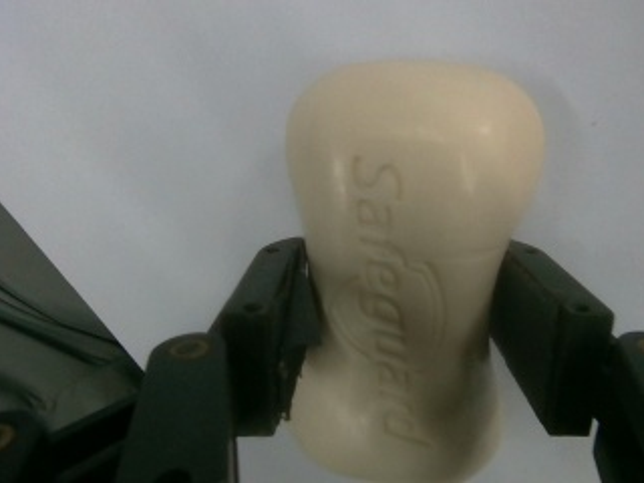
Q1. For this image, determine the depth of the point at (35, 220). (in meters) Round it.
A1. 0.14 meters

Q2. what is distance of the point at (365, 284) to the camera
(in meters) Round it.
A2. 0.08 meters

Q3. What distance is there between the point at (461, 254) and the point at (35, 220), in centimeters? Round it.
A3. 13 centimeters

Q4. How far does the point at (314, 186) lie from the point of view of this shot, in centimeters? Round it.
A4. 8 centimeters

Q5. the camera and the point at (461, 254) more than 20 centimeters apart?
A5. No

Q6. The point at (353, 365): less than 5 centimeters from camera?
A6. No

